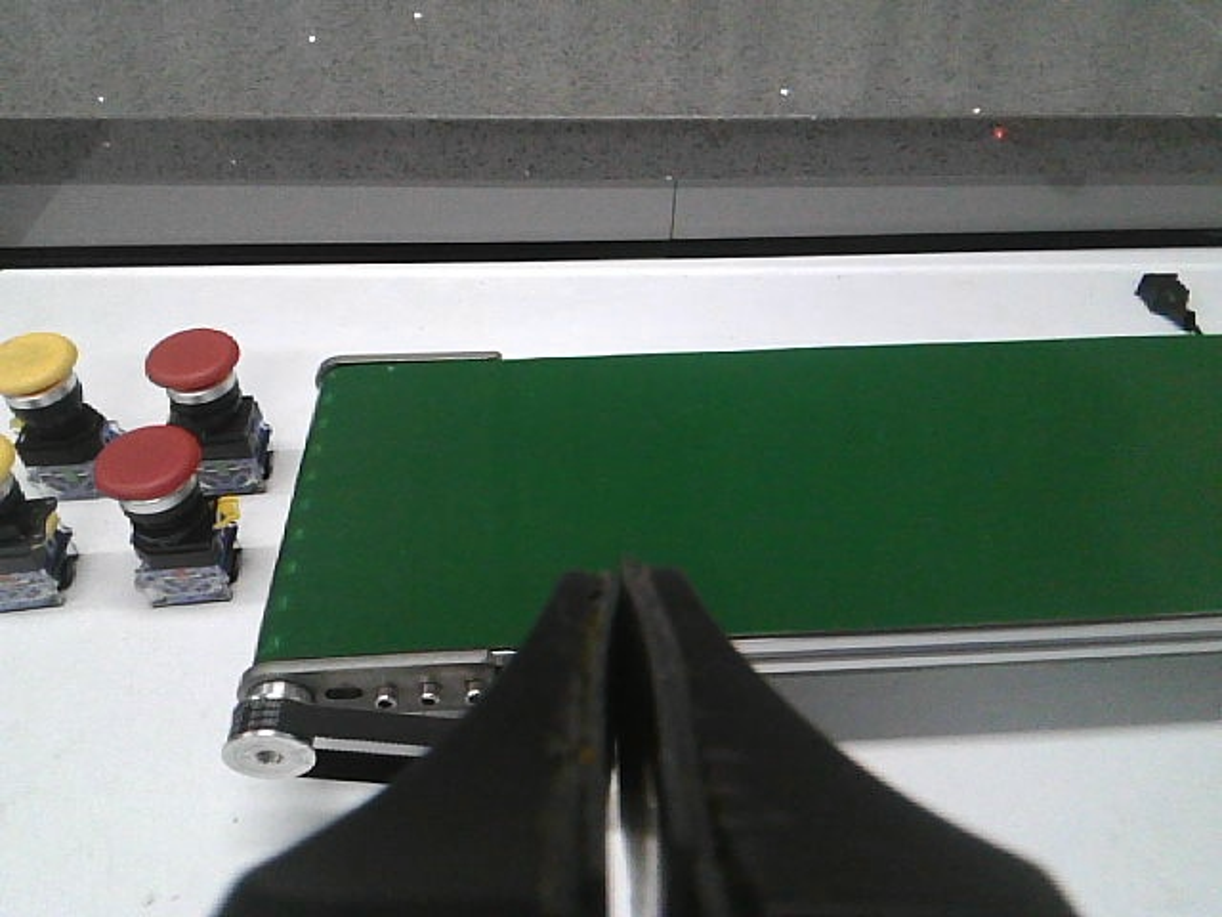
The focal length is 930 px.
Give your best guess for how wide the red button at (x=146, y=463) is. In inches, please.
~1.4 inches
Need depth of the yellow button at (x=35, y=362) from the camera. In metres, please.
~0.396 metres
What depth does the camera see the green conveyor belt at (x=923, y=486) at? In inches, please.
~14.3 inches
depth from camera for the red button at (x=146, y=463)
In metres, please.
~0.355 metres
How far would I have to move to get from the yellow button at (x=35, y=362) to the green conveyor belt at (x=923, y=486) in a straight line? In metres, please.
~0.367 metres
